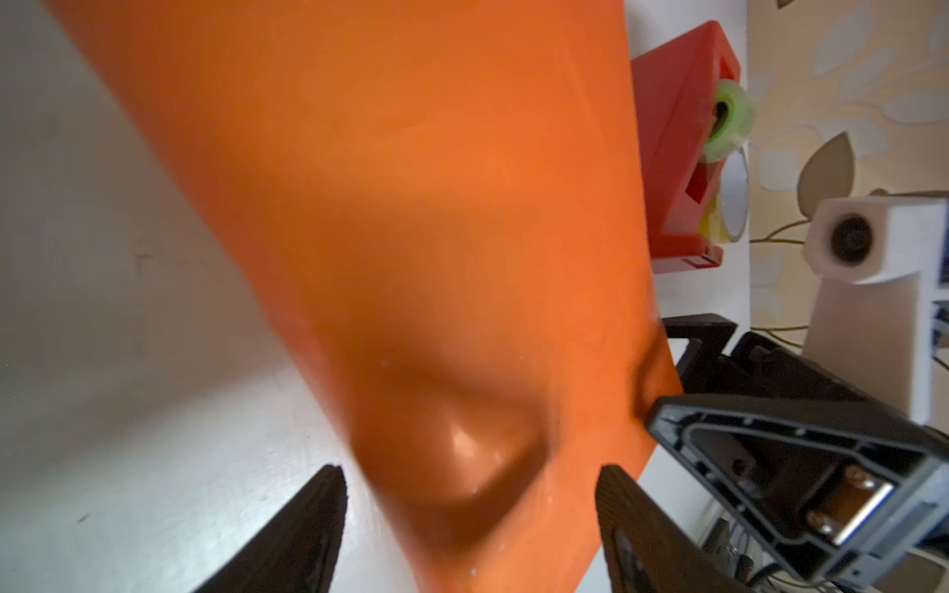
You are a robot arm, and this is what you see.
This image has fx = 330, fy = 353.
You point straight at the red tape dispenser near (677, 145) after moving fourteen centimetres to the right and seven centimetres up.
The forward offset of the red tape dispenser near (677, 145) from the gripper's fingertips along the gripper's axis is eighteen centimetres.
